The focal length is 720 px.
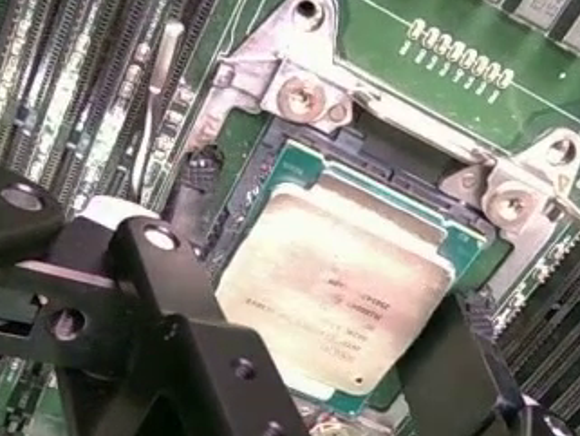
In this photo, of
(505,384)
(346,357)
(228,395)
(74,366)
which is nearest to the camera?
(228,395)

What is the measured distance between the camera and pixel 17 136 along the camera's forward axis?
0.448ft

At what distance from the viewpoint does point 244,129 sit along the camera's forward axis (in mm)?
139

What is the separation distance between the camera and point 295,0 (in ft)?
0.420

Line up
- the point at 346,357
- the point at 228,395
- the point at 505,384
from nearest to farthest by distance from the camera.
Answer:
the point at 228,395 < the point at 505,384 < the point at 346,357

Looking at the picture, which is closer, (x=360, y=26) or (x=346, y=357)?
(x=360, y=26)

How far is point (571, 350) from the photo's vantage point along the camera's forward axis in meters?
0.163

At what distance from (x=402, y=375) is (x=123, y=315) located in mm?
71

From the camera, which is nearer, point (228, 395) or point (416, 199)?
point (228, 395)

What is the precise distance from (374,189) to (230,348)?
0.059 metres

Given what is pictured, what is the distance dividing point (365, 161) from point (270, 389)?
66mm

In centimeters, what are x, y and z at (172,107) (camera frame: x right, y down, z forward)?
(-2.2, -2.0, 13.6)

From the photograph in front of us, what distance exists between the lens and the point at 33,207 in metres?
0.105

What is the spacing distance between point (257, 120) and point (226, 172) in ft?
0.040

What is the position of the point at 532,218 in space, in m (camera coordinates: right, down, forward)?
(0.049, 0.000, 0.147)

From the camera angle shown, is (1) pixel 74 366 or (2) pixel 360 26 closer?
(1) pixel 74 366

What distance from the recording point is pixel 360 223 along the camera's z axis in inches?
5.46

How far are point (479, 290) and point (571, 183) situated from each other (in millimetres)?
29

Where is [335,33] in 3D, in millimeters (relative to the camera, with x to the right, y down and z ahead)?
(8, -32, 131)

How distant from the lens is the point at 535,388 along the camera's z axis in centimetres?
16.7

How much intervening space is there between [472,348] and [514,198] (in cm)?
3.0

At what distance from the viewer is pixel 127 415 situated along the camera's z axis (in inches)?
3.76

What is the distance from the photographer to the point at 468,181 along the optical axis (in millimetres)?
143
